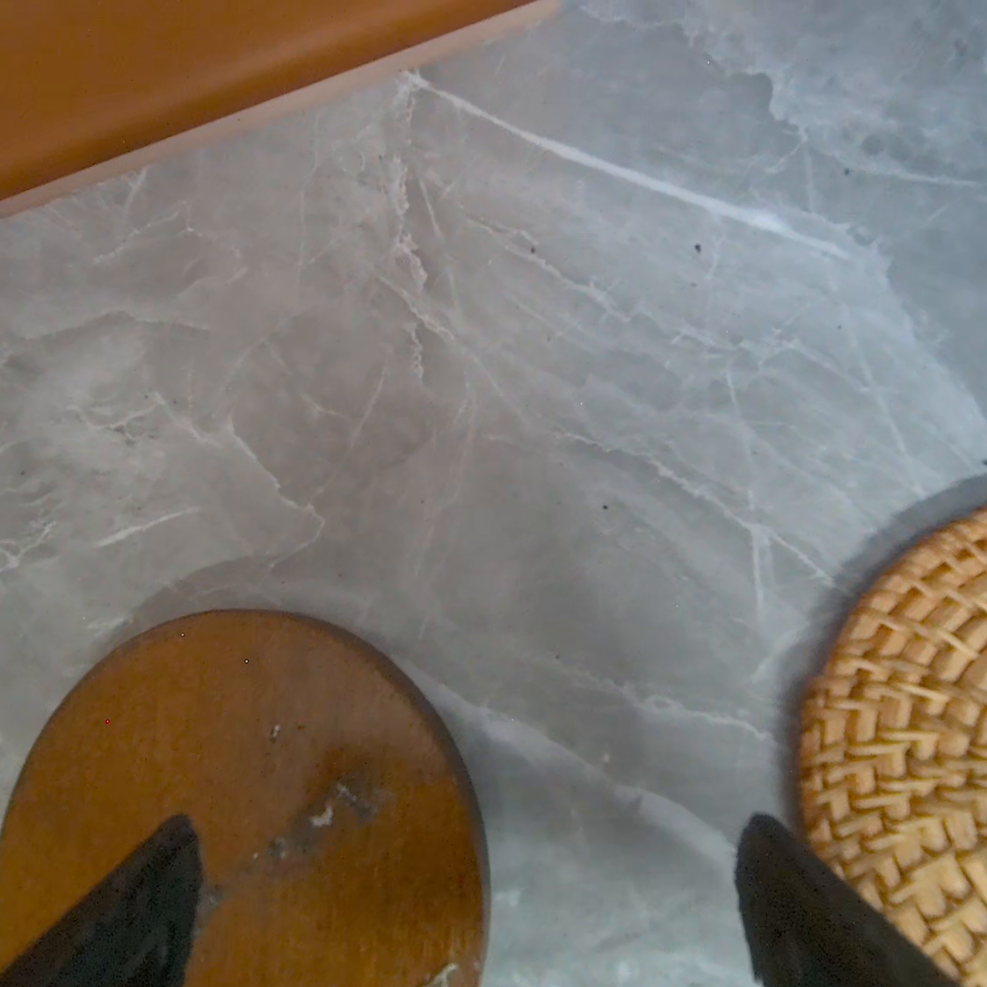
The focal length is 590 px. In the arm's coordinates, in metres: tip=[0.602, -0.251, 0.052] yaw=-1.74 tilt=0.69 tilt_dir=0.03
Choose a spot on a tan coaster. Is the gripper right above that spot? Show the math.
Tan coaster: at (248, 721)
Where the gripper would land: (484, 816)
Gap right in the picture ≈ -0.050 m
Gap up in the picture ≈ 0.017 m
Picture right, in the arm's axes = (cos(yaw), sin(yaw)) = (cos(-1.74), sin(-1.74)) = (-0.168, -0.986)
Picture up, in the arm's axes = (-sin(yaw), cos(yaw)) = (0.986, -0.168)
Move = gap right × picture right + gap up × picture up = -0.050 × (-0.168, -0.986) + 0.017 × (0.986, -0.168) = (0.025, 0.046) m
Target = tip + move = (0.602, -0.251) + (0.025, 0.046) = (0.627, -0.205) m
Distance to move = √(0.025² + 0.046²) = 0.052 m
Lined up (within 0.02 m)? 0.052 ≥ 0.02, so no
